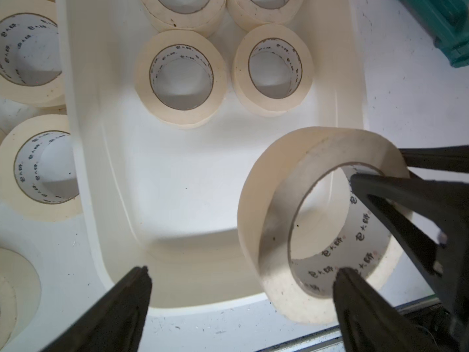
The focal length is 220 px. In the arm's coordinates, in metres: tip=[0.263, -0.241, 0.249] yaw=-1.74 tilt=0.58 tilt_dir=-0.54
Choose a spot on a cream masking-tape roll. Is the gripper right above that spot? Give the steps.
Cream masking-tape roll: at (269, 100)
Going straight down, the gripper lands at: (206, 202)
Offset right in the picture ≈ 0.082 m
Offset up in the picture ≈ 0.133 m
Picture right, in the arm's axes = (cos(yaw), sin(yaw)) = (cos(-1.74), sin(-1.74)) = (-0.168, -0.986)
Picture up, in the arm's axes = (-sin(yaw), cos(yaw)) = (0.986, -0.168)
Move = offset right × picture right + offset up × picture up = 0.082 × (-0.168, -0.986) + 0.133 × (0.986, -0.168) = (0.117, -0.103) m
Goal = tip + move = (0.263, -0.241) + (0.117, -0.103) = (0.380, -0.344) m
Length of the move = √(0.117² + (-0.103)²) = 0.156 m
Lined up (within 0.02 m)? 0.156 ≥ 0.02, so no
